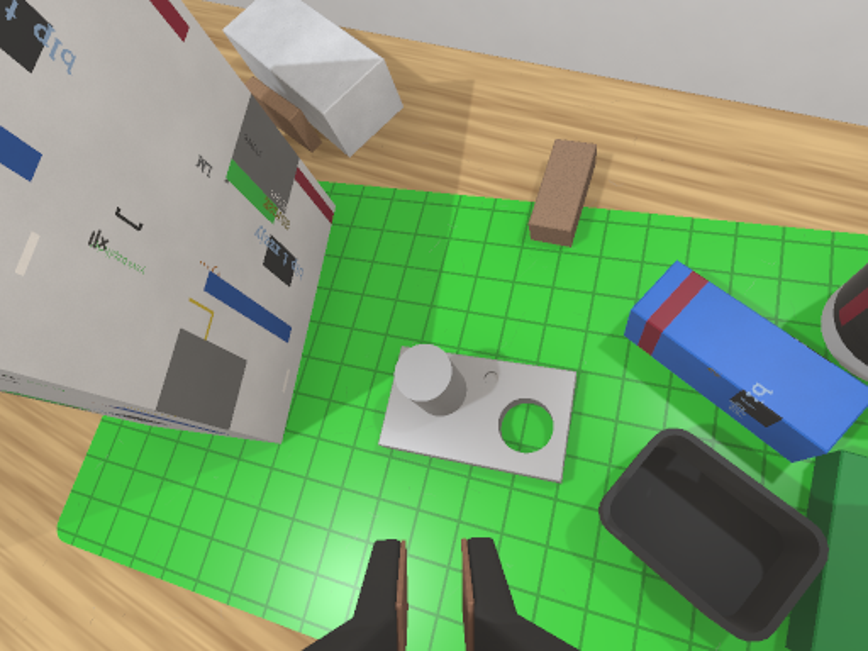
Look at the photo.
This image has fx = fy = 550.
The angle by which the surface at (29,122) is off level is 90°.
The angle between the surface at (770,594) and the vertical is 0°.
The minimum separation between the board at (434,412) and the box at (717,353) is 4 centimetres.
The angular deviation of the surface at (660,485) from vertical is 90°.
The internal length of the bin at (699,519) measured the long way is 7 centimetres.
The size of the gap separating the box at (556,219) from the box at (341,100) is 12 centimetres.
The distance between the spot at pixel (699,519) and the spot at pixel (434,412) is 14 centimetres.
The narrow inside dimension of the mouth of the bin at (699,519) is 5 centimetres.
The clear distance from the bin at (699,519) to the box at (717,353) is 3 centimetres.
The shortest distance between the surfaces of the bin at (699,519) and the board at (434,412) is 2 centimetres.
